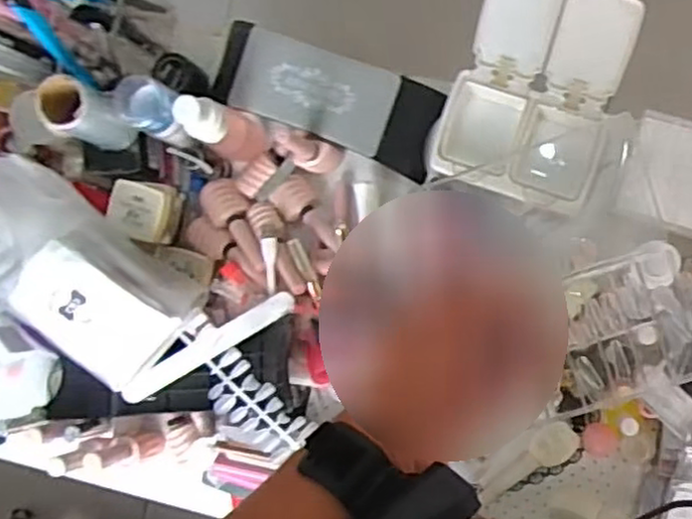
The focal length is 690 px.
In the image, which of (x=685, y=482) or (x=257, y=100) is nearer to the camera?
(x=685, y=482)

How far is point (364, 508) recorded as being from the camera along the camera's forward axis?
1.214 ft

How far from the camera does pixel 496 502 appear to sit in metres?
0.593

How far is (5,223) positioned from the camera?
2.034 ft

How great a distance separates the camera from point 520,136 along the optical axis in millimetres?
601

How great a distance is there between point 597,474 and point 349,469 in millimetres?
314

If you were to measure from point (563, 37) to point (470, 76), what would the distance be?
0.084 m

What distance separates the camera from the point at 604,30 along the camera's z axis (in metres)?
0.560

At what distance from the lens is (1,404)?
0.740 metres

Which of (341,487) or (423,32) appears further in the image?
(423,32)

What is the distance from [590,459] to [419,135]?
32.8 centimetres

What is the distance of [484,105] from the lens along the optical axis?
2.113 feet

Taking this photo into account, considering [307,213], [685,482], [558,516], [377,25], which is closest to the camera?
[685,482]

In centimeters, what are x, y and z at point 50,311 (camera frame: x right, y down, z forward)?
(-23.0, 4.6, 60.9)

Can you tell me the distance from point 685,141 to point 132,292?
1.506ft

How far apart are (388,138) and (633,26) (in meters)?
0.221

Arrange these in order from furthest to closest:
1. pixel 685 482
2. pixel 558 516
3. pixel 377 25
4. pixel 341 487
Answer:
pixel 377 25 → pixel 558 516 → pixel 685 482 → pixel 341 487

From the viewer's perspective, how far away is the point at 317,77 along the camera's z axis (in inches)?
24.82

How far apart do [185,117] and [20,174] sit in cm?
14.0

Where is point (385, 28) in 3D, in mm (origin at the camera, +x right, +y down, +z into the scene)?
(89, -442, 1431)

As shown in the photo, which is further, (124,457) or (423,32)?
(423,32)

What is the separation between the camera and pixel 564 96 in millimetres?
585

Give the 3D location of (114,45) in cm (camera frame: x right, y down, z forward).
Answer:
(-18.2, -17.1, 64.8)
